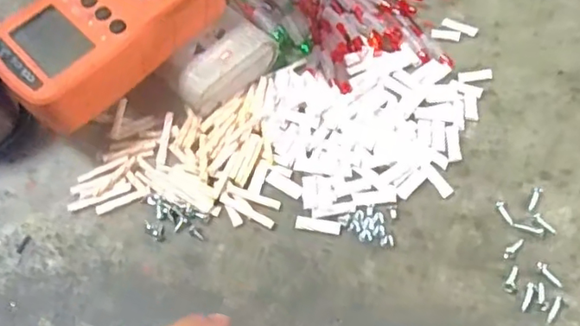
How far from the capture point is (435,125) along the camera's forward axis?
326 millimetres

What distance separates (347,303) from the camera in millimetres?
271

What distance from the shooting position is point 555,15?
0.376 metres

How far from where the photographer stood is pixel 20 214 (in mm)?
304

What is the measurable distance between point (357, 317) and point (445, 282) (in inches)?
1.88

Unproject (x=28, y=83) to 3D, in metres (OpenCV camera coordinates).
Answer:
(-0.132, -0.040, 0.282)

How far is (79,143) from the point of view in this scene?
0.325 meters

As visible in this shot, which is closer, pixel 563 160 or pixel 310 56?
pixel 563 160

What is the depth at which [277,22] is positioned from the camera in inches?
14.03

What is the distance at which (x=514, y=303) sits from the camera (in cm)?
26.9

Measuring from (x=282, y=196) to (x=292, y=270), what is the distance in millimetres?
43

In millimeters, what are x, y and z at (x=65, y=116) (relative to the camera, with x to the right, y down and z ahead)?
(-118, -24, 291)

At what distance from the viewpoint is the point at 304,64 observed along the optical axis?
0.351 metres

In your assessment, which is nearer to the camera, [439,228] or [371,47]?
[439,228]

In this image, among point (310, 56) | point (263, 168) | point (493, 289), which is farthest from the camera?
point (310, 56)

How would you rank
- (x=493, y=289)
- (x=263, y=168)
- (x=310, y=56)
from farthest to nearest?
(x=310, y=56)
(x=263, y=168)
(x=493, y=289)

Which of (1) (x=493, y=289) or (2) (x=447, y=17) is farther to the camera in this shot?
(2) (x=447, y=17)

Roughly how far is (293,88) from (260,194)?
0.073 meters

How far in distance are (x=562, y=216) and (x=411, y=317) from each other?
9.8 centimetres

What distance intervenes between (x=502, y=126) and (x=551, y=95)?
0.039 metres

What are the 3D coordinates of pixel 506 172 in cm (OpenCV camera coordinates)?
(11.7, 0.5, 31.1)

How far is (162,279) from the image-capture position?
0.922 feet

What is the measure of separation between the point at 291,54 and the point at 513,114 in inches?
5.39
